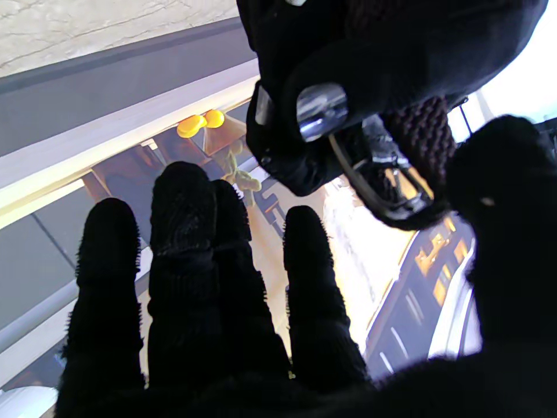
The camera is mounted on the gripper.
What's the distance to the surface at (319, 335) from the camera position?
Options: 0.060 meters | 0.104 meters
0.104 meters
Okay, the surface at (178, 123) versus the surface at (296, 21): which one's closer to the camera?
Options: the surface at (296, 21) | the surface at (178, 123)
the surface at (296, 21)
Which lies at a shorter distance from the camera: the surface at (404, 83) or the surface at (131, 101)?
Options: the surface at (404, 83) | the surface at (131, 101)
the surface at (404, 83)
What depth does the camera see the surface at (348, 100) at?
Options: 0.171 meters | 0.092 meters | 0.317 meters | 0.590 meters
0.092 meters
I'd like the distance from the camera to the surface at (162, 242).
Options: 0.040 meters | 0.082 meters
0.082 meters
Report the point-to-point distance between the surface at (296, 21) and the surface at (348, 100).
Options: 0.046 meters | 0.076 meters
0.046 meters
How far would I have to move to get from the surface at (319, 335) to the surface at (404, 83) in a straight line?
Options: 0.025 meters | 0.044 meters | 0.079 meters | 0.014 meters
0.079 meters
